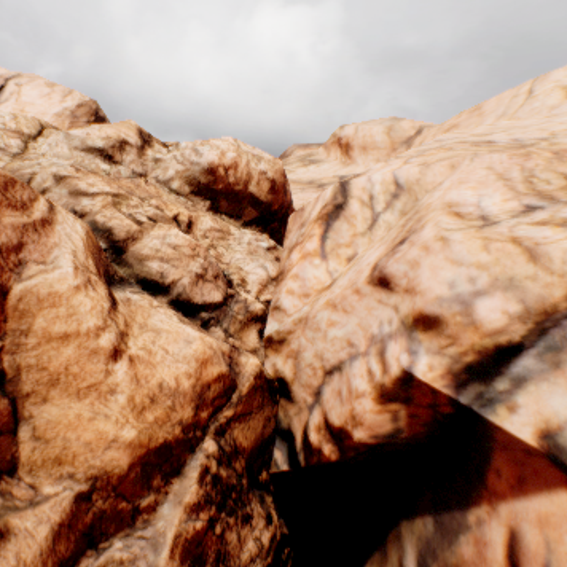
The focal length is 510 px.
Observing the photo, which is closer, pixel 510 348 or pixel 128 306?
pixel 510 348

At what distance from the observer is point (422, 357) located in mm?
7034

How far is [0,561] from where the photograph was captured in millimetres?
6853

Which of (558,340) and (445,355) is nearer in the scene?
(558,340)

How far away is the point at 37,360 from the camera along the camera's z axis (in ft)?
24.4

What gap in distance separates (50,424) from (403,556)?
5922 millimetres

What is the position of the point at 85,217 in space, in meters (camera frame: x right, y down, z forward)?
(-4.00, -1.33, 9.66)

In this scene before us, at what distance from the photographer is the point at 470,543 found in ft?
22.6

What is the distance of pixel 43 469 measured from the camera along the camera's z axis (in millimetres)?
7625

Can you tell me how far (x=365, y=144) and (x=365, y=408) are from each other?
2524 centimetres

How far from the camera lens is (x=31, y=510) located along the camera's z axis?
742cm

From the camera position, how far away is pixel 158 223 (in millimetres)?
10212

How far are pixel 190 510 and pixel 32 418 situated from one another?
10.7ft

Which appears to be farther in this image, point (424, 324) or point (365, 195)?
point (365, 195)

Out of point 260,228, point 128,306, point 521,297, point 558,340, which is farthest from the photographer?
point 260,228

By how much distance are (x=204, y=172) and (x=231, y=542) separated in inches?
319

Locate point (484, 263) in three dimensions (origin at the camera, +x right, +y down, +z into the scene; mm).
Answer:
(2392, -269, 6725)

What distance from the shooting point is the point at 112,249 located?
969cm

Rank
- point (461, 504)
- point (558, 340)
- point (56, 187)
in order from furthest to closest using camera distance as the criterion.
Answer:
point (56, 187) > point (461, 504) > point (558, 340)

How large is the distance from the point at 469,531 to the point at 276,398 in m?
4.54

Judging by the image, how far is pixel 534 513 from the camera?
19.2 feet

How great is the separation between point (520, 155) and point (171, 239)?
626 cm

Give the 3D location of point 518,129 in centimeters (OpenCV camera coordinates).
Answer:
(511, -348, 1222)
